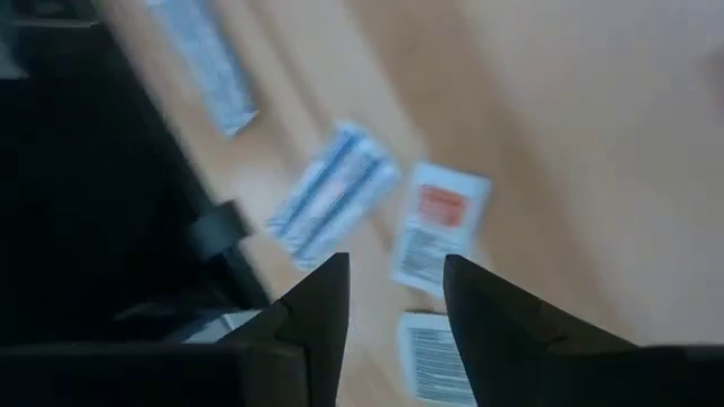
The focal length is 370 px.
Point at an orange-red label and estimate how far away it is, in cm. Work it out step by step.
Position in the image: (444, 204)
Edges: (420, 200), (462, 212)
Span in pixels = √((462 - 420)² + (212 - 200)²) = 44 px
Physical span ≈ 1.9 cm
Depth = focal length · physical span / span in pixels = 370 · 1.9 / 44 = 16.0 cm
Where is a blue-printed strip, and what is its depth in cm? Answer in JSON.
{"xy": [373, 165], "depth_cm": 16.9}
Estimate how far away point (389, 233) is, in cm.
17.5
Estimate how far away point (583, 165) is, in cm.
12.7
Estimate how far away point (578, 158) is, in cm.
12.7
